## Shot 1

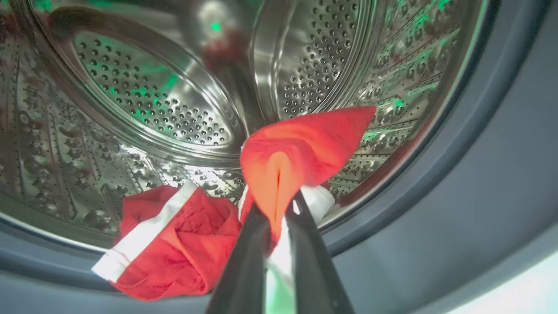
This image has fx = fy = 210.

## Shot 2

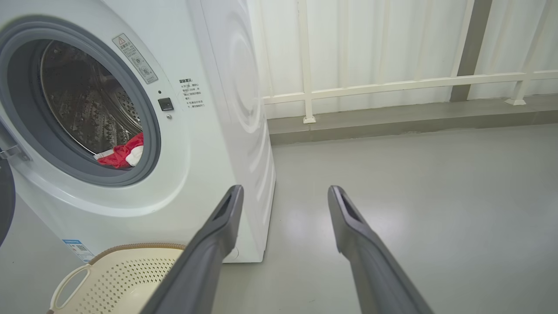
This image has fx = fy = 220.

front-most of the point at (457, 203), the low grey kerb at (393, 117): the point at (457, 203)
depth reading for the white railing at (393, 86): 48 inches
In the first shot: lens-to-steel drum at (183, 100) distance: 15 inches
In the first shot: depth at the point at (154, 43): 13 inches
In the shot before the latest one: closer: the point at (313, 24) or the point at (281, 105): the point at (313, 24)
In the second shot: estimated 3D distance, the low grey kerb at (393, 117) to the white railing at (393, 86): 7 inches
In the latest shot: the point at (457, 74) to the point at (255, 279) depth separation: 24 inches
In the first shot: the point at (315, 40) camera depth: 13 inches
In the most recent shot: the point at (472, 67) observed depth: 47 inches
